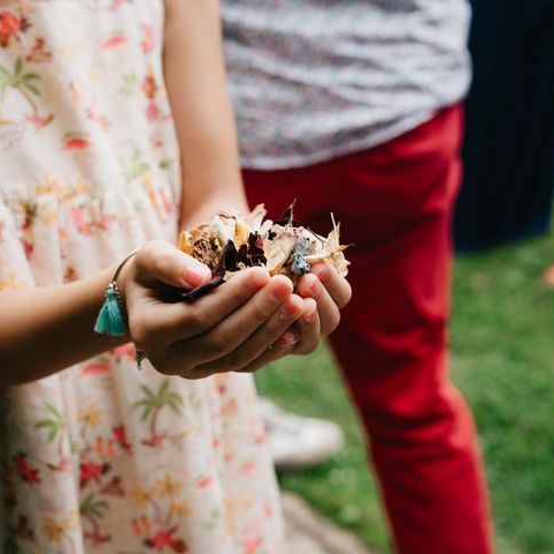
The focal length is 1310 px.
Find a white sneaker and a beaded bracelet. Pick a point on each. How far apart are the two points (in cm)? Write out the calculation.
White sneaker: at (299, 438), depth: about 194.5 cm
Beaded bracelet: at (113, 307), depth: about 87.6 cm
Gap in the image plane: about 27.9 cm
Depth gap = 194.5 - 87.6 = 106.9 cm
Distance = sqrt(gap in the image plane^2 + depth gap^2) = sqrt(27.9^2 + 106.9^2) = 110.5 cm
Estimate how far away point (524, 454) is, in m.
1.942
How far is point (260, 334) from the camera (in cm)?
84.2
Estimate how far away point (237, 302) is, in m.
0.819
